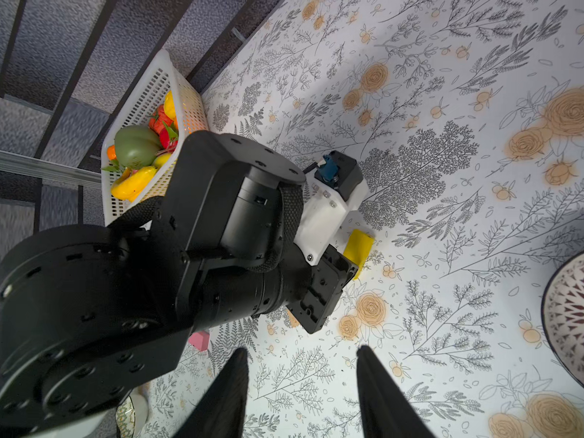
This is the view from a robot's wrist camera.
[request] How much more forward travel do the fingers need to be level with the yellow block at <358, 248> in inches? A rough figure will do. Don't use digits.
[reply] Eight inches.
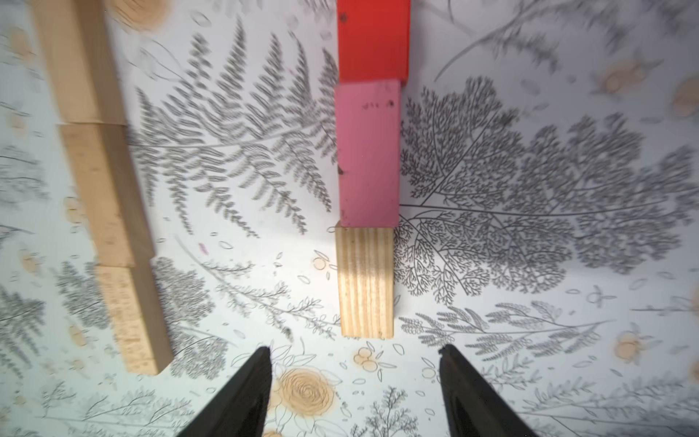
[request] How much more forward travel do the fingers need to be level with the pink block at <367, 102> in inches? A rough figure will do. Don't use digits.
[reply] Two inches.
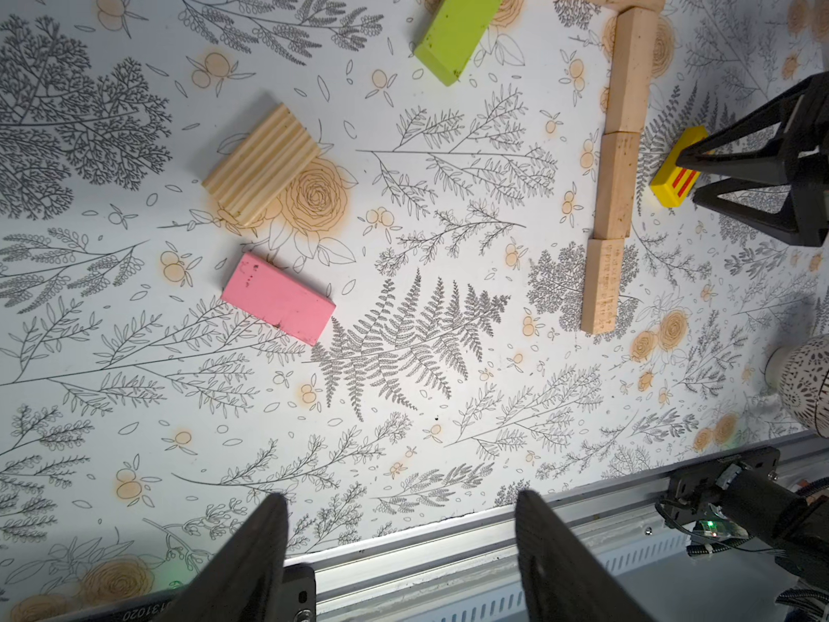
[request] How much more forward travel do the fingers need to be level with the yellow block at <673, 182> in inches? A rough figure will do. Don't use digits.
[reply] Ten inches.
